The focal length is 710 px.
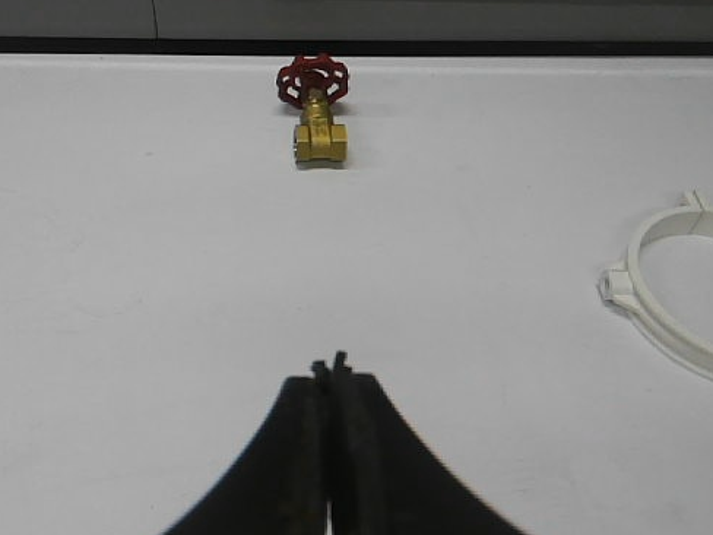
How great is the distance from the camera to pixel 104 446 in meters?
0.344

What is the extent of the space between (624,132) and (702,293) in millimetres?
152

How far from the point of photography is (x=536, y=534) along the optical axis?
0.337 m

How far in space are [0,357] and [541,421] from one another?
0.926 ft

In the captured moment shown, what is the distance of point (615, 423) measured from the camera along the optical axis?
14.94 inches

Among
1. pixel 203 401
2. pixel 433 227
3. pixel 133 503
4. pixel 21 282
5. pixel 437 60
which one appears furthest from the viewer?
pixel 437 60

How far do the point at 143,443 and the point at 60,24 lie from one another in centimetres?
35.0

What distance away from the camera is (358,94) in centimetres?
54.5

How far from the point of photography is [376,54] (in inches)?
23.07

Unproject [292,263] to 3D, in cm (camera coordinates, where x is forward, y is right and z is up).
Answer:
(43.0, -3.8, 0.2)

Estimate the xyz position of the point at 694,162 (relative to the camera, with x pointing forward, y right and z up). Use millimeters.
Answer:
(526, 241, 75)

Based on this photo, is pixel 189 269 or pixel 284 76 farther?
pixel 284 76

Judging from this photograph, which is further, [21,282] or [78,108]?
[78,108]

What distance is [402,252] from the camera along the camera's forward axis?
0.444m

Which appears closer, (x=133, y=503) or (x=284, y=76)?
(x=133, y=503)

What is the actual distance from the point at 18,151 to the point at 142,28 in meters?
0.144

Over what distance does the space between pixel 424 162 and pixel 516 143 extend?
0.073 metres

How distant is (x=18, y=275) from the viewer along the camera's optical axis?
1.325ft

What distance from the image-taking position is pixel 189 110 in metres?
0.516

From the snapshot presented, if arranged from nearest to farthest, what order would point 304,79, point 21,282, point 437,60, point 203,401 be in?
point 203,401
point 21,282
point 304,79
point 437,60

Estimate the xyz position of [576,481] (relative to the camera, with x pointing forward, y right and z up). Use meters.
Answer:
(0.356, 0.106, -0.104)

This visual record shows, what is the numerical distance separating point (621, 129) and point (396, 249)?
0.717 feet

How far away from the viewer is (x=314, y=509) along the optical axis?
3.18 inches
